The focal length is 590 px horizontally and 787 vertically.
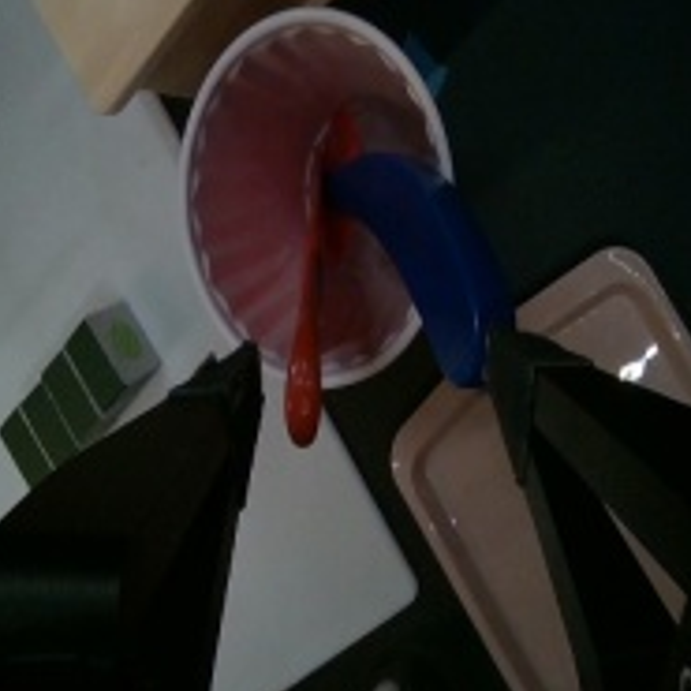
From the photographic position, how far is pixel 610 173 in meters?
0.275

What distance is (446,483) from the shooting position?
0.321m

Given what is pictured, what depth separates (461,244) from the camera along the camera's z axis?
0.547ft

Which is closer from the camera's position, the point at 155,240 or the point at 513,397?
the point at 513,397

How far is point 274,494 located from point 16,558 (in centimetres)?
27.8

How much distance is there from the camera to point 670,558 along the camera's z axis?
0.256 ft

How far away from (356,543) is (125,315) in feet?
0.550

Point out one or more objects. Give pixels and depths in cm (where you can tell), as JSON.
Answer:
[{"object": "blue knife", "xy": [423, 237], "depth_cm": 17.9}, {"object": "red knife", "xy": [311, 285]}]

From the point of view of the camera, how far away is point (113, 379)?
0.320 meters

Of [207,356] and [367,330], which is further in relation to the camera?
[207,356]

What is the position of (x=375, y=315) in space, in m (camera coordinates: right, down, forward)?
(0.011, -0.009, 0.221)

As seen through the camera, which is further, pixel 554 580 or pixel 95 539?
pixel 554 580

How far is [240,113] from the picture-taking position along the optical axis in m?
0.225

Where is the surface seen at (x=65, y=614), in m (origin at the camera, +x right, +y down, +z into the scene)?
(-0.034, 0.024, 0.071)

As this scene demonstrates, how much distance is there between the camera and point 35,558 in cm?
7.2

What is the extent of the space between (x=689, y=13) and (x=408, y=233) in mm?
174

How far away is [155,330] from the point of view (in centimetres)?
35.0

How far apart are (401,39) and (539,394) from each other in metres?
0.214
